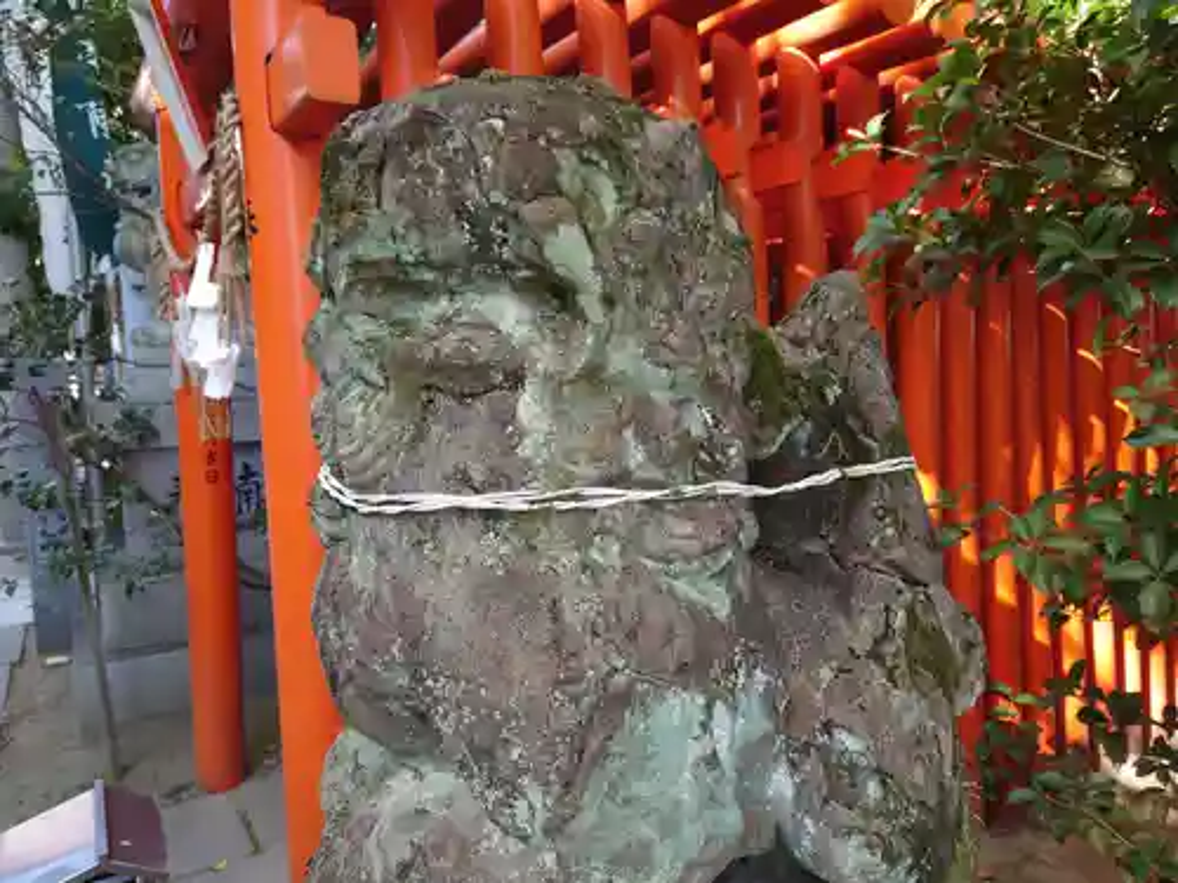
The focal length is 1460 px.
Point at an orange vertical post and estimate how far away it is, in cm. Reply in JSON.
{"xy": [206, 545], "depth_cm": 337.8}
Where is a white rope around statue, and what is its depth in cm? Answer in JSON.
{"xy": [583, 495], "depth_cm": 149.1}
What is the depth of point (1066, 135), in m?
2.262
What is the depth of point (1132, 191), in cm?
220.0
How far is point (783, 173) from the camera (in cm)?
275.3
